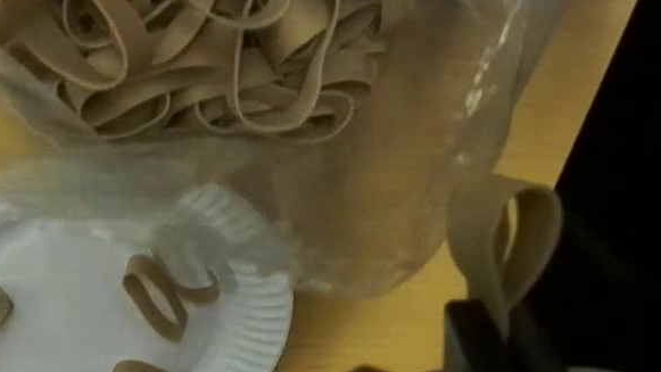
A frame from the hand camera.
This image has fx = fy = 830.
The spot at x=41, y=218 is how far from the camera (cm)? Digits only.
41.5

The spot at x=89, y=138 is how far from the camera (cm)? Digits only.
26.3

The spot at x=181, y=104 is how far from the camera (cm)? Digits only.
25.6

